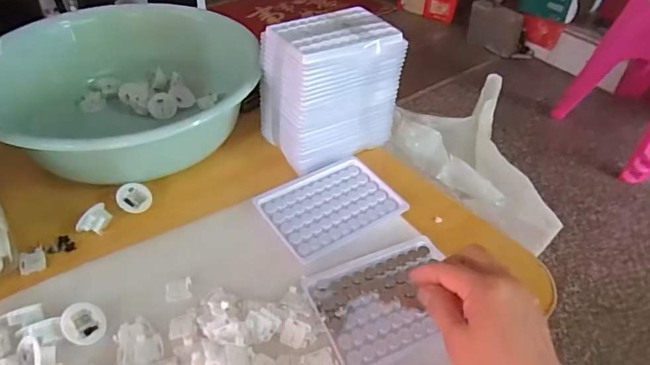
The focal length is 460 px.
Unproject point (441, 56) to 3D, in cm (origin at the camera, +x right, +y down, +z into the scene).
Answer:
(63.9, -69.2, 252.5)

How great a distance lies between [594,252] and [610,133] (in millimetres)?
708

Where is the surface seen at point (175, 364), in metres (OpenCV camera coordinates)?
(-0.109, 0.132, 0.341)

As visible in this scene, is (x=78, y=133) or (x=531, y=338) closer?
(x=531, y=338)

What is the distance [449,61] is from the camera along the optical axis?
2528 mm

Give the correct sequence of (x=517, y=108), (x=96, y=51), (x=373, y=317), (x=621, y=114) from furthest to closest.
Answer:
(x=517, y=108), (x=621, y=114), (x=96, y=51), (x=373, y=317)

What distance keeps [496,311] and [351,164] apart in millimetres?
255

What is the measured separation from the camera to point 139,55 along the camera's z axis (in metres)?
0.60

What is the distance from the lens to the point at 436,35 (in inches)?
97.24

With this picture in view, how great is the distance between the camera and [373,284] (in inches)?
15.80

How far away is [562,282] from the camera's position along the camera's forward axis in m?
1.33

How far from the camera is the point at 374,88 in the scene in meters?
0.51

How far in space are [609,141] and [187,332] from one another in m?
1.97

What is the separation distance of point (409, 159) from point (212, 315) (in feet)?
1.20

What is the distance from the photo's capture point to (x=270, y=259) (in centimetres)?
42.3

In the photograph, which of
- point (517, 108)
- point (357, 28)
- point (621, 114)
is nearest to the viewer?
point (357, 28)

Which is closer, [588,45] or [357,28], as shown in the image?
[357,28]

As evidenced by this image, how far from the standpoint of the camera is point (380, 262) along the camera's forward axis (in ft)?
1.37

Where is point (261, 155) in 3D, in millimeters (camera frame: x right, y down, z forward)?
(-78, -33, 577)

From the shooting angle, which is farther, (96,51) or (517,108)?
(517,108)

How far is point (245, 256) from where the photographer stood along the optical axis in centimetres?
42.7

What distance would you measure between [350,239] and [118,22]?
1.287 feet

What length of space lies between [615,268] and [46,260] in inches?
57.23
